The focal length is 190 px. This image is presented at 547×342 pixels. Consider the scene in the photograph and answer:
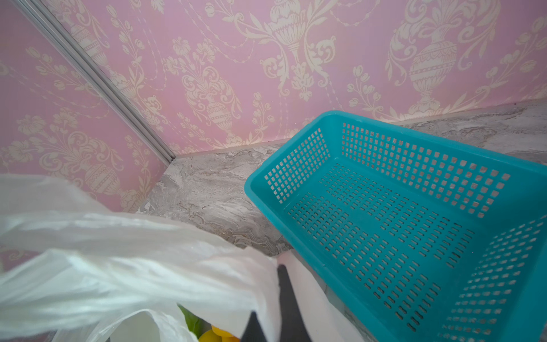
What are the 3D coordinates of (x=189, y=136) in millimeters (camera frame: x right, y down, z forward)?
(-317, -104, 714)

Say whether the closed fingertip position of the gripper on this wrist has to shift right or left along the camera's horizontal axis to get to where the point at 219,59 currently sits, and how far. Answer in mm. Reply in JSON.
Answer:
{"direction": "left", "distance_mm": 143}

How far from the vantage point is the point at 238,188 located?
525 mm

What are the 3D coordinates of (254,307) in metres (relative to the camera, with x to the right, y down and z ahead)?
(-0.007, 0.048, 0.069)

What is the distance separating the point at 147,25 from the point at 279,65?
1.106 ft

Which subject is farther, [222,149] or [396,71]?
[222,149]

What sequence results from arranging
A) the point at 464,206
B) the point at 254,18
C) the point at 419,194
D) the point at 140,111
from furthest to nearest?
the point at 140,111, the point at 254,18, the point at 419,194, the point at 464,206

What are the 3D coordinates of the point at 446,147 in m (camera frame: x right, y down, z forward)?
(0.249, -0.026, 0.280)

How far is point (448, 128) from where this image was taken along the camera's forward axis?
0.423 metres

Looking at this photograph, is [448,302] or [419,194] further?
[419,194]

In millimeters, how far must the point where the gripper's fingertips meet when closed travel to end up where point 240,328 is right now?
48

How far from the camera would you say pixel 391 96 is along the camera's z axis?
0.471 metres

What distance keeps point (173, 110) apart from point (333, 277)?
659mm

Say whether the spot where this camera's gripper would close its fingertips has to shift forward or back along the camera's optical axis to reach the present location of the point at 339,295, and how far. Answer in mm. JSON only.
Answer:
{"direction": "forward", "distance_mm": 112}

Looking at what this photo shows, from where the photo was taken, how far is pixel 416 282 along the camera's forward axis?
0.269 metres

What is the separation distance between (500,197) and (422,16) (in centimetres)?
32.0

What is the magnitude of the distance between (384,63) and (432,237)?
1.117 feet

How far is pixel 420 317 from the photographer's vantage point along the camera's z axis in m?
0.247

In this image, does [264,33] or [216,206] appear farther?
[216,206]

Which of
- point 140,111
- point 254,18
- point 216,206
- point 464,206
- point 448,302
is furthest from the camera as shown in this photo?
point 140,111

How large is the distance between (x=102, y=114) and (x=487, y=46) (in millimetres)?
992

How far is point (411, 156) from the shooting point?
0.327 m

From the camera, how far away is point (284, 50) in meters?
0.447

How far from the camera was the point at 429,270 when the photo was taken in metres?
0.274

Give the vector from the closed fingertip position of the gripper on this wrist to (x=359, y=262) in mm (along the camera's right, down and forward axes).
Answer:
(137, 96, 218)

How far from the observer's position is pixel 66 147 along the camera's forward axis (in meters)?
0.527

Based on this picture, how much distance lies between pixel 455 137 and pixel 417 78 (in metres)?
0.144
